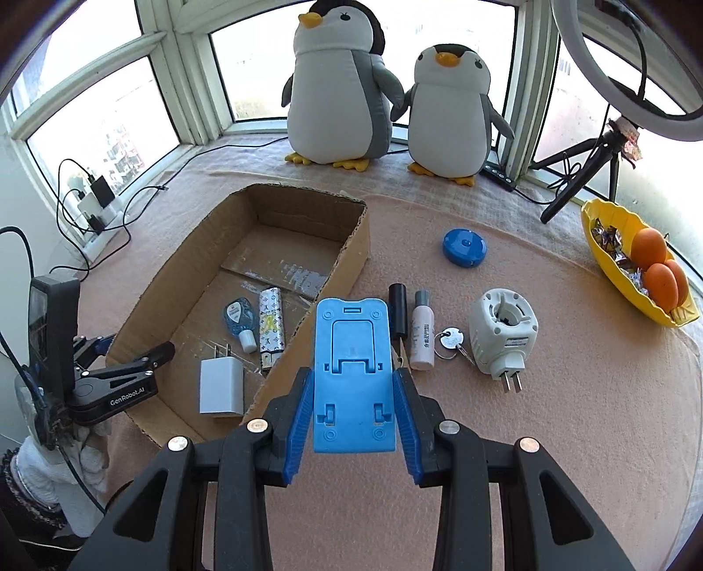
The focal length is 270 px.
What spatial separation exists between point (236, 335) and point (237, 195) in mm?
165

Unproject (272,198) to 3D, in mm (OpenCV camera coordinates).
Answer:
(-92, -122, 284)

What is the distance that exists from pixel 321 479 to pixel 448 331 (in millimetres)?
165

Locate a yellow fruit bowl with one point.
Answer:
[615,281]

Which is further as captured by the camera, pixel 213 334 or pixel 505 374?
pixel 213 334

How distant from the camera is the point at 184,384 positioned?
0.710 ft

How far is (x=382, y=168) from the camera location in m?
0.387

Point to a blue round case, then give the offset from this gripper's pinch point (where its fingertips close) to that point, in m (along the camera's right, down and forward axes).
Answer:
[465, 247], offset (0.118, -0.098, 0.139)

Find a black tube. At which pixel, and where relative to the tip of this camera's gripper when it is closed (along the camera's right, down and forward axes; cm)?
(399, 314), offset (3.8, -2.8, 10.1)

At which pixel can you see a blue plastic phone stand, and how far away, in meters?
(352, 374), 0.118 meters

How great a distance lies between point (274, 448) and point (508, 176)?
47.4cm

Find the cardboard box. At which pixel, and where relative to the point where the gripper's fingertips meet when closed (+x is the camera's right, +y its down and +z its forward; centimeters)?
(352, 246), offset (-0.2, -8.3, 8.6)

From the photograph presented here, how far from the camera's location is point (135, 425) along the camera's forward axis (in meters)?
0.196

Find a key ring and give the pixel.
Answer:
(451, 341)

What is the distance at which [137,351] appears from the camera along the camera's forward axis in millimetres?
206

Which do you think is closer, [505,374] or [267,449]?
[267,449]

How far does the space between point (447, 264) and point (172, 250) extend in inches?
14.48

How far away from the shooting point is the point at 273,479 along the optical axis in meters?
0.063

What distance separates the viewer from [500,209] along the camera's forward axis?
0.322 m

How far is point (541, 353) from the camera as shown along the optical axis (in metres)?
0.212

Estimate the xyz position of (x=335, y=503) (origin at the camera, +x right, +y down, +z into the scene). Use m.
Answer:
(-0.013, 0.149, 0.165)

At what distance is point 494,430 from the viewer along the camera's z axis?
0.601 ft

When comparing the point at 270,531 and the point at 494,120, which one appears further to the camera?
the point at 494,120
